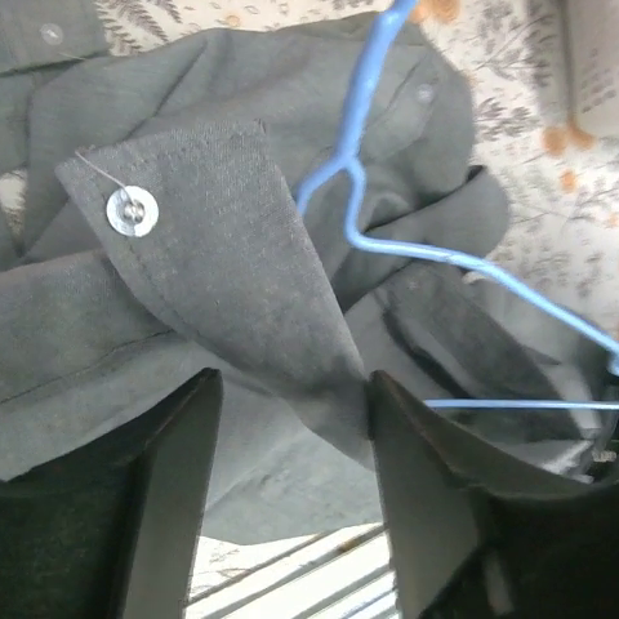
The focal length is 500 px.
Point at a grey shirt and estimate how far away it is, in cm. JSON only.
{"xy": [34, 342], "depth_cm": 15.5}
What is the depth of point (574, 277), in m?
0.457
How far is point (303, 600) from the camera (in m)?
0.339
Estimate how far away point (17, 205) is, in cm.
27.9
